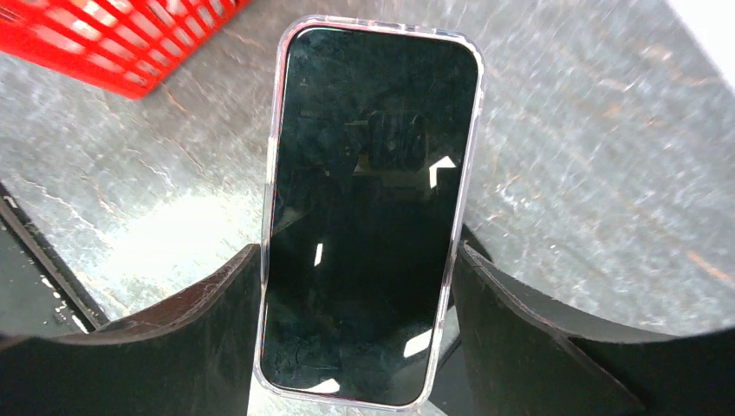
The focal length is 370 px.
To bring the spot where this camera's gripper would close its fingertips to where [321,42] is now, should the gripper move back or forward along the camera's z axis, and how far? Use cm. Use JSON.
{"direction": "back", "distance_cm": 1.9}

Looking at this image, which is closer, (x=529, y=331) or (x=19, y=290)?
(x=529, y=331)

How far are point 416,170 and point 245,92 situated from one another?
309mm

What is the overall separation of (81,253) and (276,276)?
337mm

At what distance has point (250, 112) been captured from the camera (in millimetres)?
388

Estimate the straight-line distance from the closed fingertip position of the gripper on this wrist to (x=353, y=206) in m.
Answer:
0.021

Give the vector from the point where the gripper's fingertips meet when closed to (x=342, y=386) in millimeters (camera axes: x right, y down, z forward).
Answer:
(-7, 55, 2)

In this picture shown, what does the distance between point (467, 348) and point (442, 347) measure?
29.1 cm

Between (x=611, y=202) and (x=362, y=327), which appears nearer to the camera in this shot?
(x=362, y=327)

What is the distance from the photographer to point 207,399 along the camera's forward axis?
8.6 cm

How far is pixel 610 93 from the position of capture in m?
0.422

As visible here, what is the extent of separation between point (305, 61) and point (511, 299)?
0.102 meters

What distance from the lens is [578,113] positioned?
0.418 m

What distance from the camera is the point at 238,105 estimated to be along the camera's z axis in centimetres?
38.7

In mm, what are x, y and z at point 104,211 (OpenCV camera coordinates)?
(-263, 2, 372)

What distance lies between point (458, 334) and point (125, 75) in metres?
0.404

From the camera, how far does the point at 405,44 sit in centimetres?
13.0

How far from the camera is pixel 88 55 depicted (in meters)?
0.273

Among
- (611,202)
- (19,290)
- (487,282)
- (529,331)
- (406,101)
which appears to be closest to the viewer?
(529,331)

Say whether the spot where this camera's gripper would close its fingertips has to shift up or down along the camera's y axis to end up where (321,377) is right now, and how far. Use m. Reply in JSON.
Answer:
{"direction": "down", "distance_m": 0.050}

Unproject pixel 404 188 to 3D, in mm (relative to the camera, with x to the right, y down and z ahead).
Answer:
(14, -7, 138)

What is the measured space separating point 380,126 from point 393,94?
0.49 inches

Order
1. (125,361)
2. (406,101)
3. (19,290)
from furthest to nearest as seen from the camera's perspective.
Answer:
1. (19,290)
2. (406,101)
3. (125,361)

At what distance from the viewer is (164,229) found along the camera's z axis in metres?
0.376

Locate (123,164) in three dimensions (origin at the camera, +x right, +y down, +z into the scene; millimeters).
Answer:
(-246, -45, 375)

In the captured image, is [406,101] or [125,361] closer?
[125,361]

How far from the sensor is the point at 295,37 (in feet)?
0.428
